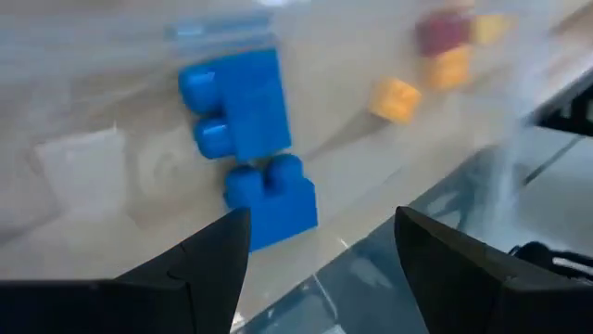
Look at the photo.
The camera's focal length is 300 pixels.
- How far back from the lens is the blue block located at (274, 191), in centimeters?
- 22.4 cm
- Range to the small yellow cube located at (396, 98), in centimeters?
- 25.1 cm
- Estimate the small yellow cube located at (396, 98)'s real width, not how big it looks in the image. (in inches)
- 1.5 in
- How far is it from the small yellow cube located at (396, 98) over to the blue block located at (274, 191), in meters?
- 0.127 m
